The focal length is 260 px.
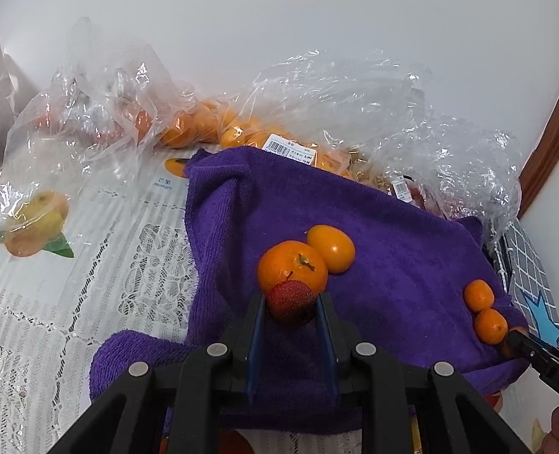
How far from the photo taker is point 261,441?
97 mm

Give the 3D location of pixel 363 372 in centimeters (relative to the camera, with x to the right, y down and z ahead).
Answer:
(2.5, 4.5, 6.8)

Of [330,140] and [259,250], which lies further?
[330,140]

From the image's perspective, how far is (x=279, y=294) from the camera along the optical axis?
0.372 ft

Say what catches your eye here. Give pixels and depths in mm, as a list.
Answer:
- purple towel [399,271]: 232 mm
- small dark red berry [290,301]: 111 mm
- mandarin [291,266]: 143 mm
- oval orange fruit [332,248]: 183 mm

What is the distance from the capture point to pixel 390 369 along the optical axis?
62 millimetres

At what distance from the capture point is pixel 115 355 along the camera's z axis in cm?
7.9

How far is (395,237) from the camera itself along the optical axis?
27.4 cm

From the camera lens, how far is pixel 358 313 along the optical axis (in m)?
0.17

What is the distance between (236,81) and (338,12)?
0.582 feet

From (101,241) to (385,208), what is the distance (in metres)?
0.27

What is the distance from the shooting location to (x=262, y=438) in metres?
0.10

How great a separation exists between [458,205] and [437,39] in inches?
10.96

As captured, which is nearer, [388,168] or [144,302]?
[144,302]

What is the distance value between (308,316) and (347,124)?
28.6 cm

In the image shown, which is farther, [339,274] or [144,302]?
[339,274]

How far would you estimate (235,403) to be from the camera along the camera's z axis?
0.06 m

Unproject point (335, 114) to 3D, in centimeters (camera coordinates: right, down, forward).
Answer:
(7.4, -15.0, 31.7)
